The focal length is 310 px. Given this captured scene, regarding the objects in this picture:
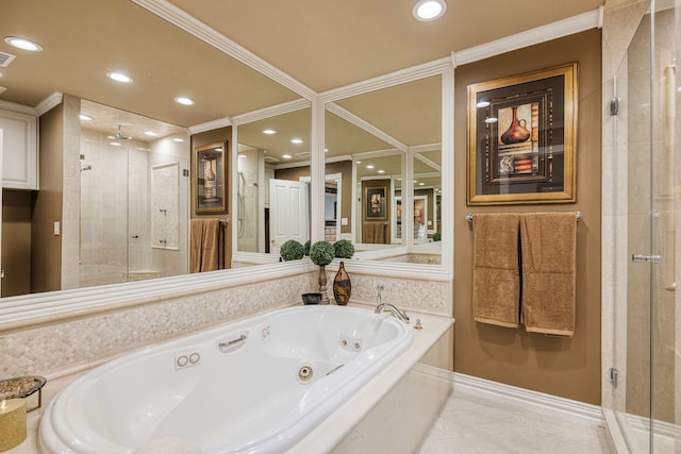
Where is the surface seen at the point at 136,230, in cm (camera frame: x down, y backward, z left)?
(2, -164, 107)

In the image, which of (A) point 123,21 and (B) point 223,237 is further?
(B) point 223,237

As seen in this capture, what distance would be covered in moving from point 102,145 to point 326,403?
1.53 metres

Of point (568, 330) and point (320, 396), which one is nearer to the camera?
point (320, 396)

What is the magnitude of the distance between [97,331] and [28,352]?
0.22m

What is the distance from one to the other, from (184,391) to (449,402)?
1635 mm

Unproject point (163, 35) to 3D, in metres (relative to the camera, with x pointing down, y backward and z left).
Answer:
(-1.06, -1.73, 0.98)

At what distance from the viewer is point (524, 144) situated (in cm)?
204

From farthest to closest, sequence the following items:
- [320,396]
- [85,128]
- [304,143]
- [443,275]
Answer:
[304,143]
[443,275]
[85,128]
[320,396]

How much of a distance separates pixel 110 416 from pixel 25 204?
0.90 meters

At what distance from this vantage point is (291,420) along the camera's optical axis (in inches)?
37.7

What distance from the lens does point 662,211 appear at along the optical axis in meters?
1.16

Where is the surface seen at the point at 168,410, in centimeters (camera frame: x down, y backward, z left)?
(85, -144, 79)

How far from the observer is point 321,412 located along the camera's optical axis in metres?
1.04

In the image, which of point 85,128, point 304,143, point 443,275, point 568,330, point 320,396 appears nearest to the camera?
point 320,396

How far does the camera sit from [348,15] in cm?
180

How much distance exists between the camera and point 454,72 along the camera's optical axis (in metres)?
2.28

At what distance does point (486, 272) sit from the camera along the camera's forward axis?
2.09 meters

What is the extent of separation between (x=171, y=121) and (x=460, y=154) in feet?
6.21

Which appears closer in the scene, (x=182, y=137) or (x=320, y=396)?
(x=320, y=396)

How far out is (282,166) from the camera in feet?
8.89

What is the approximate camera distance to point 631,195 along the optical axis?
5.18 ft

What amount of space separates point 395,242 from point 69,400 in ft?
7.17
